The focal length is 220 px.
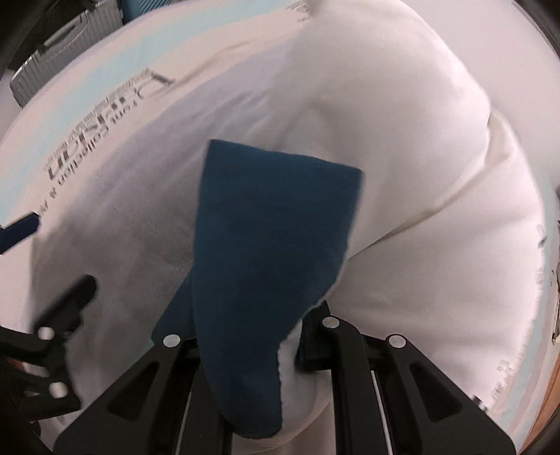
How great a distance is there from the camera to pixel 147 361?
56mm

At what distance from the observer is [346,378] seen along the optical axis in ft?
0.180

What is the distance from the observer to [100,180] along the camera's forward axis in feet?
0.446

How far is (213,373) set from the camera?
0.064m

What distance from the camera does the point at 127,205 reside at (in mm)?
139

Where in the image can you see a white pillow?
[402,139]

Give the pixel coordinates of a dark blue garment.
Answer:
(273, 228)
